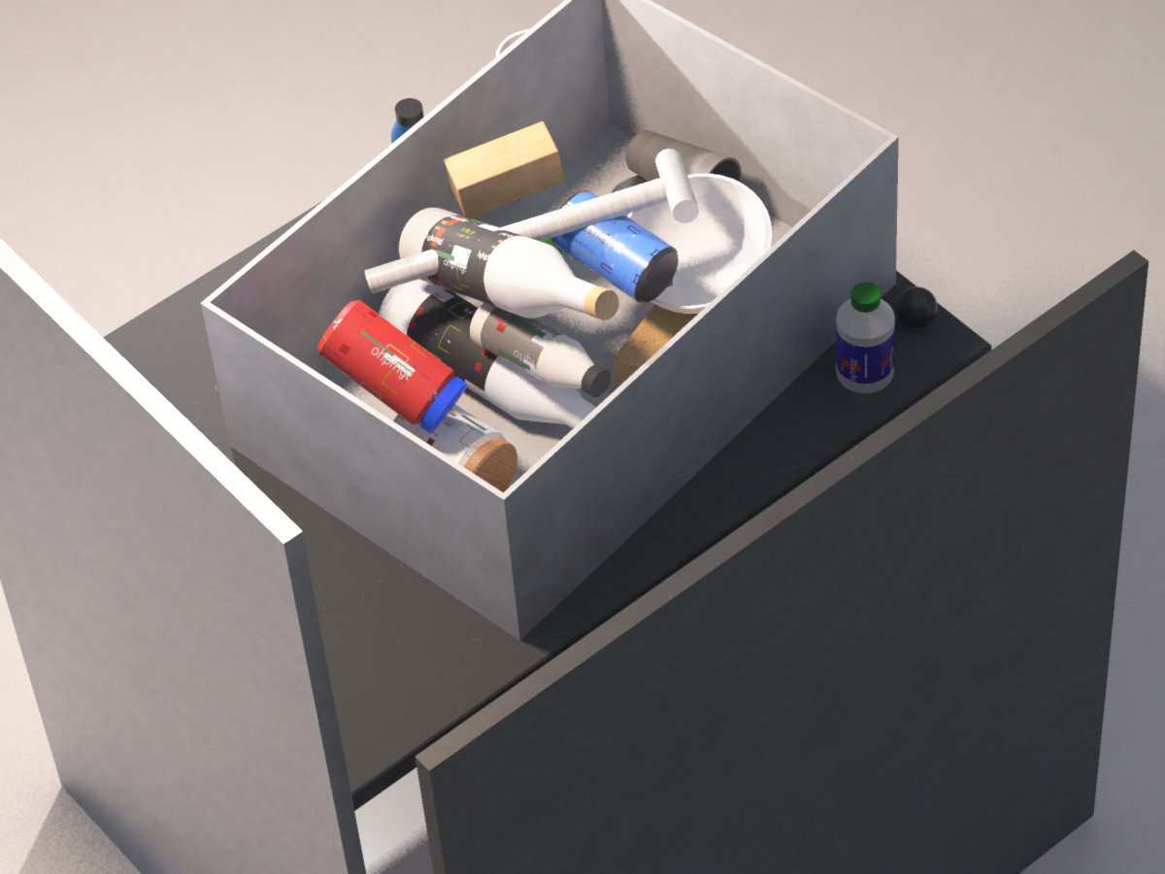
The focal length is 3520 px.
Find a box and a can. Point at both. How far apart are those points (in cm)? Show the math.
Box: at (505, 170), depth ≈ 357.9 cm
Can: at (621, 253), depth ≈ 353.6 cm
Difference in the image plane ≈ 14.7 cm
Depth difference = 357.9 - 353.6 = 4.3 cm
Total distance = √(difference in the image plane² + depth difference²) = √(14.7² + 4.3²) = 15.3 cm
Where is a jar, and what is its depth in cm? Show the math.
Position in the image: (391, 366)
Edges: (332, 322), (450, 410)
Apparent span = √((450 - 332)² + (410 - 322)²) = 147 px
Real span ≈ 14.4 cm
Depth = focal length · real span / apparent span = 3520 · 14.4 / 147 = 344.8 cm
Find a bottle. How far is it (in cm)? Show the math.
Position in the image: (538, 350)
Edges: (529, 372), (553, 328)
Apparent span = √((553 - 529)² + (372 - 328)²) = 50 px
Real span ≈ 4.9 cm
Depth = focal length · real span / apparent span = 3520 · 4.9 / 50 = 345.0 cm
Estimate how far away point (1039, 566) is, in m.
3.590
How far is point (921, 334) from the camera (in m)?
3.671
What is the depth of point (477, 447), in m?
3.496
